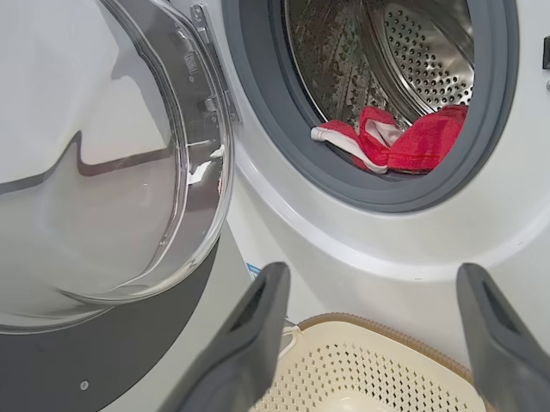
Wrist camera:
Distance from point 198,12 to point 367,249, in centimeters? Approximately 33.9 cm.
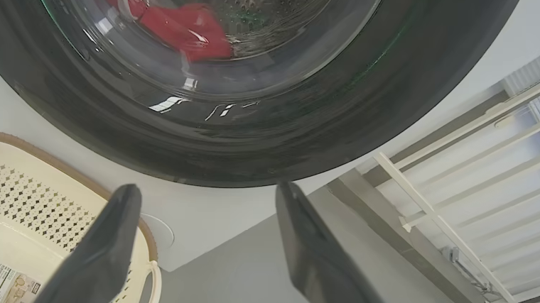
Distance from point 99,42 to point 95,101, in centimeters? Approximately 6.0 cm.
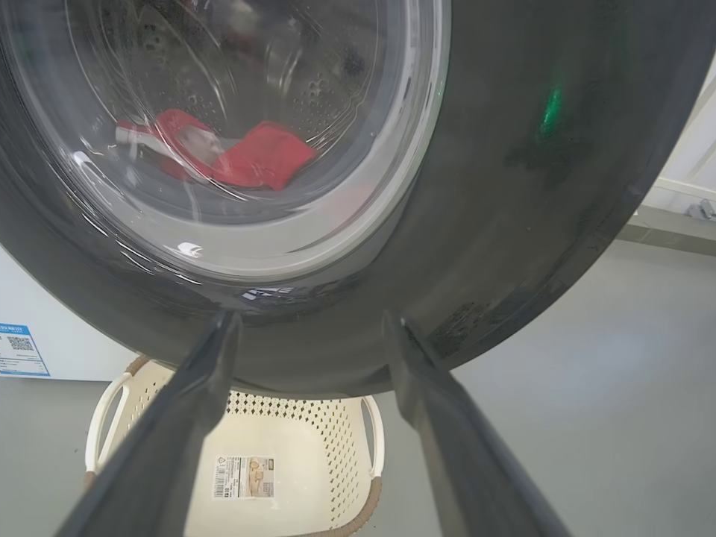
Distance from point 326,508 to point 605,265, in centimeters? Approximately 116.1 cm.
